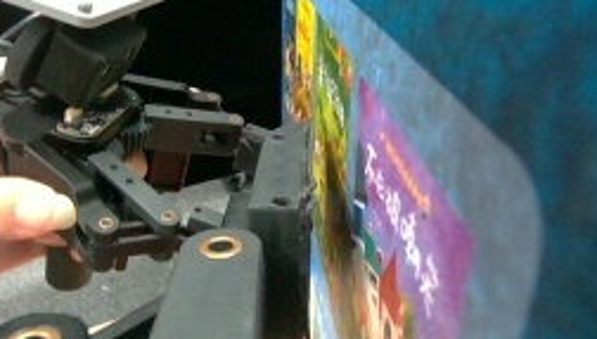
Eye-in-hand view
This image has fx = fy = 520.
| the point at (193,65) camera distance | 1265 mm |
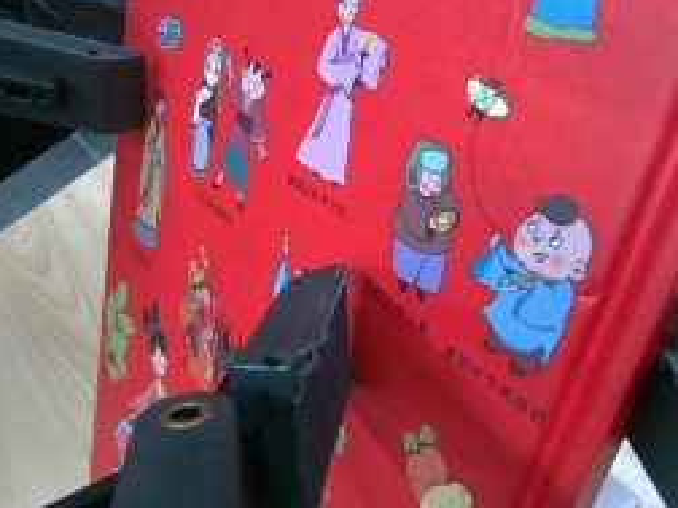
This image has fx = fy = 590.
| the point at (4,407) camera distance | 298 mm |
